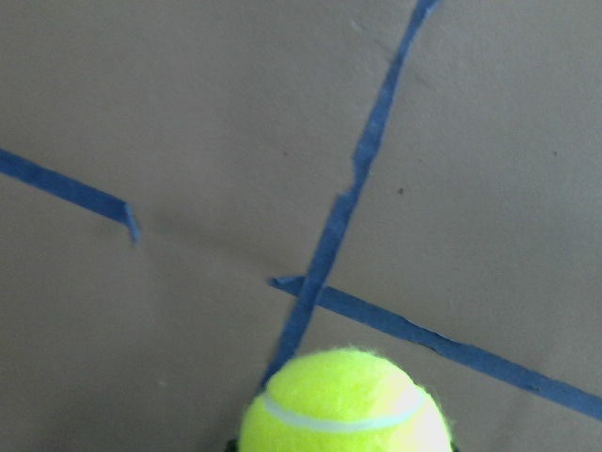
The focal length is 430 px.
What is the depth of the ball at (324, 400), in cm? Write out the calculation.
True span ~ 6.7 cm
Opposite edges: (254, 400), (433, 400)
Apparent span = 433 - 254 = 179 px
Depth = focal length * true span / apparent span = 430 * 6.7 / 179 = 16.1 cm
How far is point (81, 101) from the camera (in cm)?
19.8
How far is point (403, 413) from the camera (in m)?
0.147
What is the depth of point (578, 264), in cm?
20.3
